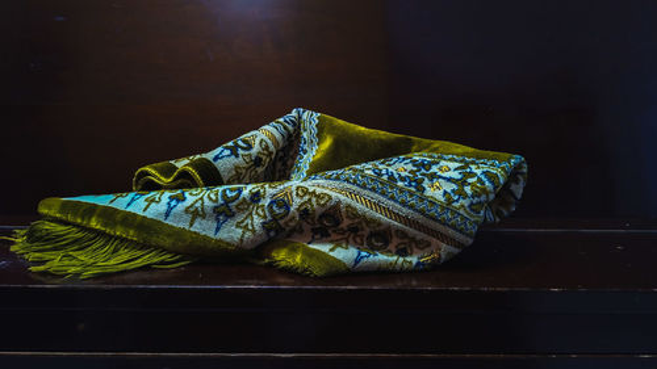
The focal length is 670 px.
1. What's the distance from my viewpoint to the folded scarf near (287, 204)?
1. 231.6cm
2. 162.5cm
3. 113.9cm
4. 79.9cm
4
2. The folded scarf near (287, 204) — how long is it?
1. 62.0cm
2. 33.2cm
1
